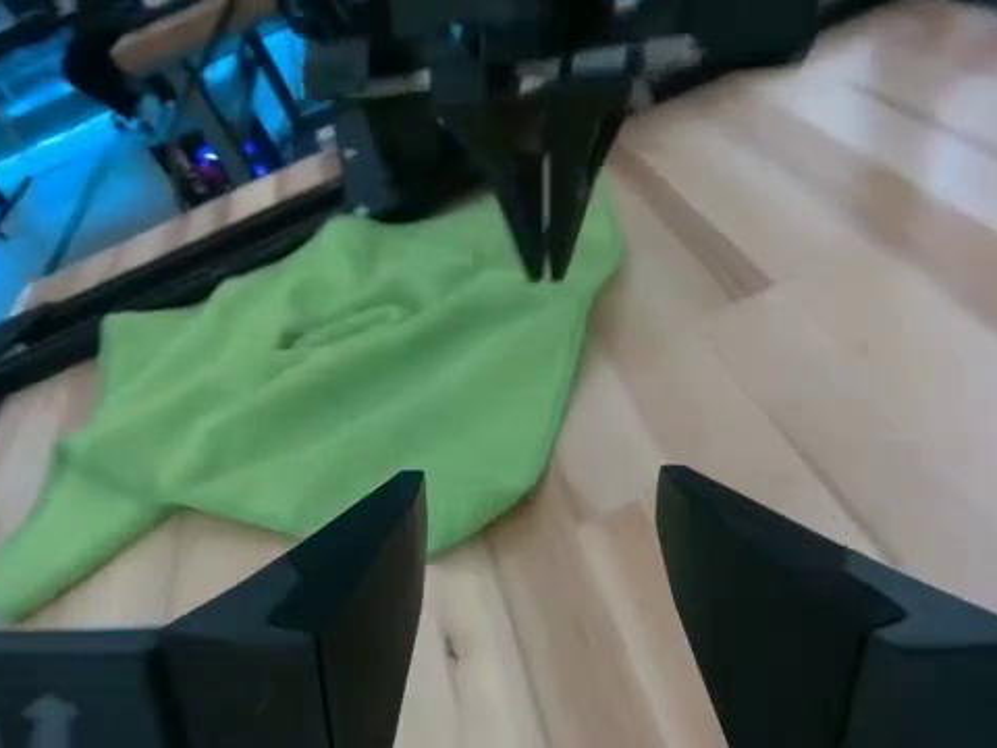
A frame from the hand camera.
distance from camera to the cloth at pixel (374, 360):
13.6 inches
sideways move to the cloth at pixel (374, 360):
2.5 inches to the left
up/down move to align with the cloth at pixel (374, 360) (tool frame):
2.1 inches down
